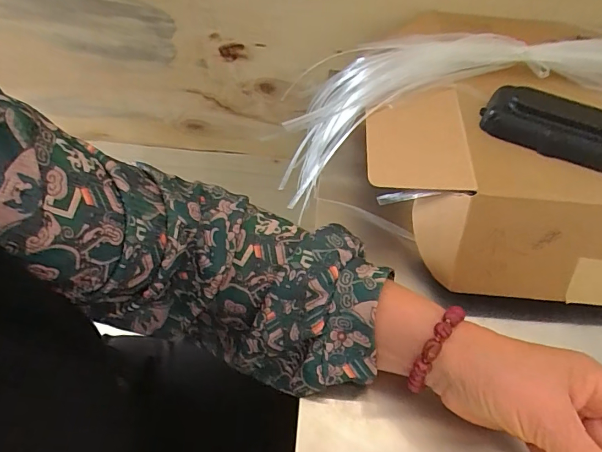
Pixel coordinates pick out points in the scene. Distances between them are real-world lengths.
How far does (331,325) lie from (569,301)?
0.20 meters

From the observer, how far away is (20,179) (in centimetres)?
19.6

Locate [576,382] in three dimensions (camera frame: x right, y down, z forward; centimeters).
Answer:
(15.9, 9.0, 24.3)

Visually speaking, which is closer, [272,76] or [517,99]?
[517,99]

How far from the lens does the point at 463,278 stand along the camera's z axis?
336 millimetres

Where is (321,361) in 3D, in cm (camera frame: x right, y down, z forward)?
(1.4, 9.3, 29.1)

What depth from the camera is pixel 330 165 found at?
0.46 metres

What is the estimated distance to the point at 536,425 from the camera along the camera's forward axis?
229mm

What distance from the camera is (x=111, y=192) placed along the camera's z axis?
246mm

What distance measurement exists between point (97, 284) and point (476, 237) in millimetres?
263

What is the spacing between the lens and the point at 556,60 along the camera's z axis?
14.93 inches

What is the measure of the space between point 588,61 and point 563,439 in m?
0.32

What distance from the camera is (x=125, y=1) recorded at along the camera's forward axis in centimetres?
47.2

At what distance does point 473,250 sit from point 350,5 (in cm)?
29.5

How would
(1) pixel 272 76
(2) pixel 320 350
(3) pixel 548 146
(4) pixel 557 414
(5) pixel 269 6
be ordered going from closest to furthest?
(4) pixel 557 414
(2) pixel 320 350
(3) pixel 548 146
(5) pixel 269 6
(1) pixel 272 76

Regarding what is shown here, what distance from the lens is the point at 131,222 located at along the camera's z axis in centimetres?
25.1

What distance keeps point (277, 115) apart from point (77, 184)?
40.4 cm

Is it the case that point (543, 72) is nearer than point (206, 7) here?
Yes

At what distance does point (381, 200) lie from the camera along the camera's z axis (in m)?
0.37

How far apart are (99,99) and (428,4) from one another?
17.38 inches

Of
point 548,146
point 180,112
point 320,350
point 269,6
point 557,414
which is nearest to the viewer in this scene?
point 557,414

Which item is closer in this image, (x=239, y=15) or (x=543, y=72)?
(x=543, y=72)

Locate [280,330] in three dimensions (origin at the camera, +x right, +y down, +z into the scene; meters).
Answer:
(-0.014, 0.072, 0.296)
